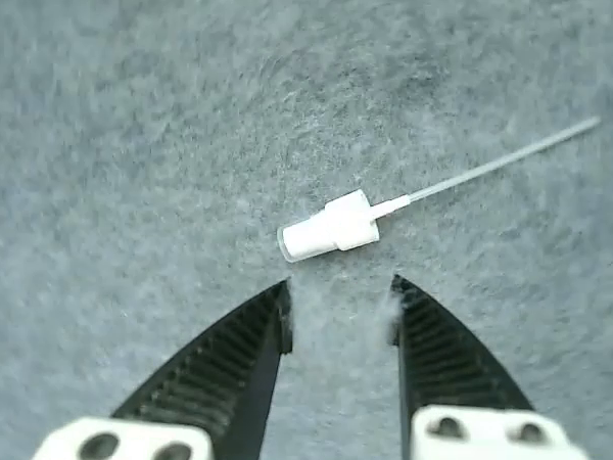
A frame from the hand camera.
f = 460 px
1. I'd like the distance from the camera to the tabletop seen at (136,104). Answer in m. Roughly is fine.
Around 0.20 metres.
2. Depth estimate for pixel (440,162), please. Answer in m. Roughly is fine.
Around 0.20 metres.
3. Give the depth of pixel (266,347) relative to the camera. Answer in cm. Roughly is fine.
Around 11 centimetres.
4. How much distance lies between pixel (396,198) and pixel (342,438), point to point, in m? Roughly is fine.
Around 0.14 metres.
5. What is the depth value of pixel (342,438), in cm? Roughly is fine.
Around 25 centimetres.
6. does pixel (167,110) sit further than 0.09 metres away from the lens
Yes.
